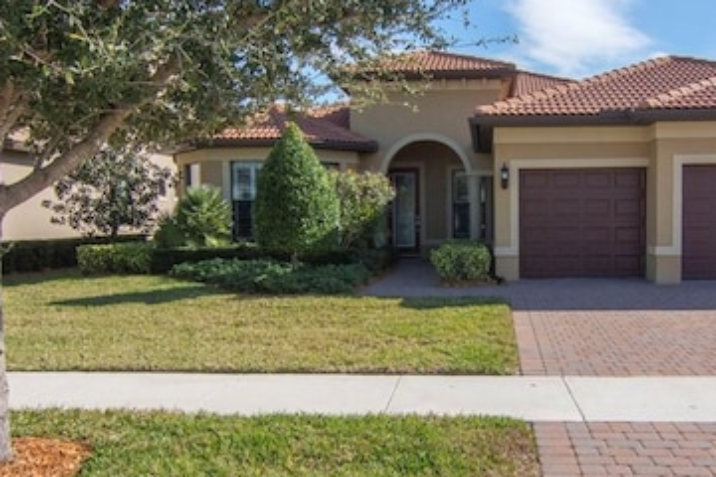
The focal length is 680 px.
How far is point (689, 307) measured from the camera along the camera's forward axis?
10452 mm

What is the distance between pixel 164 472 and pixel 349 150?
14.9 metres

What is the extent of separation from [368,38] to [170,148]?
2032 mm

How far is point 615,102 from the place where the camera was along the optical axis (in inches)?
545

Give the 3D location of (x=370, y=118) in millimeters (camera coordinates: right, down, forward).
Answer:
(429, -3421, 19604)

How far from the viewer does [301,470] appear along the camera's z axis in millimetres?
4409

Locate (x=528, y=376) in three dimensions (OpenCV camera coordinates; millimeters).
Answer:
(1732, 1408, 6697)

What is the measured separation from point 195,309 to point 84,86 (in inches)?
309

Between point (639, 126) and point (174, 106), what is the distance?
447 inches

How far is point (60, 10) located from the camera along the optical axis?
12.0 ft

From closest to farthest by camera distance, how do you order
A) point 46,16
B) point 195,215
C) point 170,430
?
point 46,16, point 170,430, point 195,215

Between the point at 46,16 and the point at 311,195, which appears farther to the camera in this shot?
the point at 311,195

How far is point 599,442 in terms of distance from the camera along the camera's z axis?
4786 millimetres

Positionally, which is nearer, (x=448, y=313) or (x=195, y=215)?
(x=448, y=313)

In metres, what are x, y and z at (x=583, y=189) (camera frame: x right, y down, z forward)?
(4.82, -1.05, 14.00)

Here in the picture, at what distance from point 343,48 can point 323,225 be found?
395 inches

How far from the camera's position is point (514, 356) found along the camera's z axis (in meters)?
7.45

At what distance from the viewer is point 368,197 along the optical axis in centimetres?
1575

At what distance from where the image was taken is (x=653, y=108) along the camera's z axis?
1258 centimetres

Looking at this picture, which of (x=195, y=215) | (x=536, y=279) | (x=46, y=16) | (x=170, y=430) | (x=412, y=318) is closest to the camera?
(x=46, y=16)

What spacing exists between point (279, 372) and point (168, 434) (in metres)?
2.01

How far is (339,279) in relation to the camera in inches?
516

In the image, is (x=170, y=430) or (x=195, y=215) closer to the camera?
(x=170, y=430)
